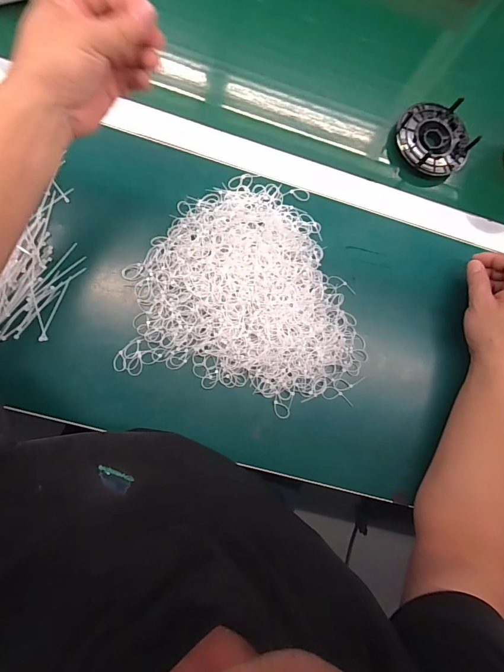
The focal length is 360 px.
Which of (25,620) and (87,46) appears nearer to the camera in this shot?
(25,620)

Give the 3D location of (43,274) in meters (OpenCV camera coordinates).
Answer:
(-0.237, -0.070, 0.410)

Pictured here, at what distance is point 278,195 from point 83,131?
22.7 centimetres

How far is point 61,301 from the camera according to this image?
413mm

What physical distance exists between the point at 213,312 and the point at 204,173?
0.180 m

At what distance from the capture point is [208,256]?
413mm

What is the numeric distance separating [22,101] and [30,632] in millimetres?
343

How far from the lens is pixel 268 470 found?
418 mm

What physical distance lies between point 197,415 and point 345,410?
0.583 ft

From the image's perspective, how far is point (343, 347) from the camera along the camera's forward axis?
0.436 m

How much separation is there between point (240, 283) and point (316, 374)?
140 millimetres

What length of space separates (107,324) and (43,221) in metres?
0.139

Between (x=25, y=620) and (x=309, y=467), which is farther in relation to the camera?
(x=309, y=467)

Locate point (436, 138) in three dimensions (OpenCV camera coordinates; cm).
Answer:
(24.6, -26.3, 48.2)

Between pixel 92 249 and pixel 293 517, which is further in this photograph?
pixel 92 249

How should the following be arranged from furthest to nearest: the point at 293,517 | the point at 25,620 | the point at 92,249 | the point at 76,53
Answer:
the point at 92,249
the point at 293,517
the point at 76,53
the point at 25,620

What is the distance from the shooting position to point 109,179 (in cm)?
43.3

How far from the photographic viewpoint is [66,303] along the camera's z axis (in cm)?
41.4

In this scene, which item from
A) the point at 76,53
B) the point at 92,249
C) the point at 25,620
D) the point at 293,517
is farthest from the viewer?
the point at 92,249

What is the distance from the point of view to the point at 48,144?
30.3 cm

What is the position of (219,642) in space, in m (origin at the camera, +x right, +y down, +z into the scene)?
(-0.019, 0.178, 0.210)

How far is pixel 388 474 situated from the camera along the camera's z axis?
0.437m

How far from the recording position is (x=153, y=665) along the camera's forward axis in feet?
0.578
